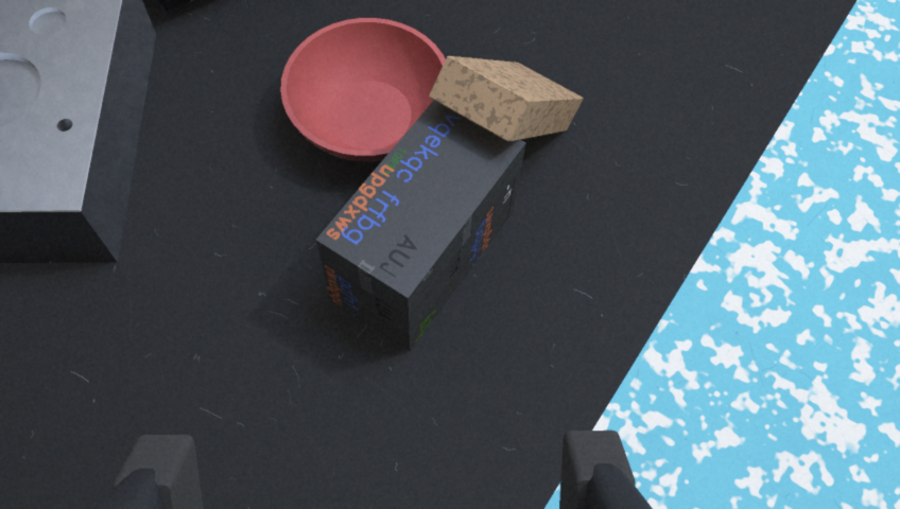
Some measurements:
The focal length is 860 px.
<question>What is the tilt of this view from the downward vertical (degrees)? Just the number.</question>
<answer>26</answer>
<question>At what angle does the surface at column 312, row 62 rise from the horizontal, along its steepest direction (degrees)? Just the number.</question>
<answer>64</answer>
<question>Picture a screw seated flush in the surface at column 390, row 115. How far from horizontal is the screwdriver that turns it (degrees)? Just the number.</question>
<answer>90</answer>
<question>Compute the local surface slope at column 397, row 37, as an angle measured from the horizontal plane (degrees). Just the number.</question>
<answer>70</answer>
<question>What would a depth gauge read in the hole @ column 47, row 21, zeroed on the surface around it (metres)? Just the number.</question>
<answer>0.003</answer>
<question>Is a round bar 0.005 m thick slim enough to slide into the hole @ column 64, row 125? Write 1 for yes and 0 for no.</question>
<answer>1</answer>
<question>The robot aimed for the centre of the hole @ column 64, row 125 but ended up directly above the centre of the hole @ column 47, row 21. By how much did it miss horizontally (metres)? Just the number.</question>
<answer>0.067</answer>
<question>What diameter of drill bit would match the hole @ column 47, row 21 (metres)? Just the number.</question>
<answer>0.018</answer>
